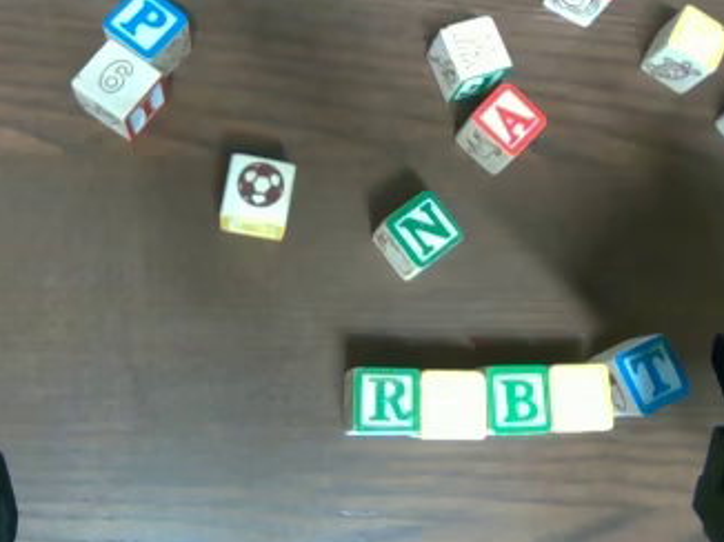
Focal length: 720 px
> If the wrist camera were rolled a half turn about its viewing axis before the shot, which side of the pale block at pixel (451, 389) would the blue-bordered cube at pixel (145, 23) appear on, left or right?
right
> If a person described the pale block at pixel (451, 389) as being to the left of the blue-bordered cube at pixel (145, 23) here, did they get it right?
no
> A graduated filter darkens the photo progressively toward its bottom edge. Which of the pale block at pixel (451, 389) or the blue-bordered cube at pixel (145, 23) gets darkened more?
the pale block
